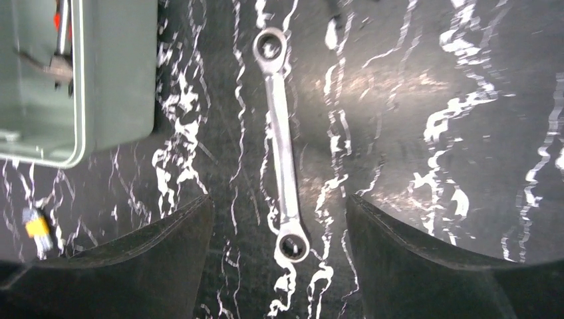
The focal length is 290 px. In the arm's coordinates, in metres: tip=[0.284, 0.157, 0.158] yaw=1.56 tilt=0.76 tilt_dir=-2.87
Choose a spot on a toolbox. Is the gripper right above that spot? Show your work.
Toolbox: pixel (61, 123)
Where the gripper would land: (310, 158)
Error right in the picture ≈ -0.302 m
Error up in the picture ≈ 0.036 m
Picture right, in the arm's axes = (cos(yaw), sin(yaw)) = (cos(1.56), sin(1.56)) = (0.011, 1.000)
Picture up, in the arm's axes = (-sin(yaw), cos(yaw)) = (-1.000, 0.011)
Move = error right × picture right + error up × picture up = -0.302 × (0.011, 1.000) + 0.036 × (-1.000, 0.011) = (-0.039, -0.302) m
Goal = tip + move = (0.284, 0.157) + (-0.039, -0.302) = (0.245, -0.145) m
Length of the move = √((-0.039)² + (-0.302)²) = 0.305 m
Lined up (within 0.02 m)? 0.305 ≥ 0.02, so no
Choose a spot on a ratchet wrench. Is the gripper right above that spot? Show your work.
Ratchet wrench: pixel (269, 46)
Where the gripper would land: (310, 158)
Error right in the picture ≈ -0.041 m
Error up in the picture ≈ 0.110 m
Picture right, in the arm's axes = (cos(yaw), sin(yaw)) = (cos(1.56), sin(1.56)) = (0.011, 1.000)
Picture up, in the arm's axes = (-sin(yaw), cos(yaw)) = (-1.000, 0.011)
Move = error right × picture right + error up × picture up = -0.041 × (0.011, 1.000) + 0.110 × (-1.000, 0.011) = (-0.110, -0.040) m
Goal = tip + move = (0.284, 0.157) + (-0.110, -0.040) = (0.174, 0.117) m
Length of the move = √((-0.110)² + (-0.040)²) = 0.117 m
Lined up (within 0.02 m)? 0.117 ≥ 0.02, so no
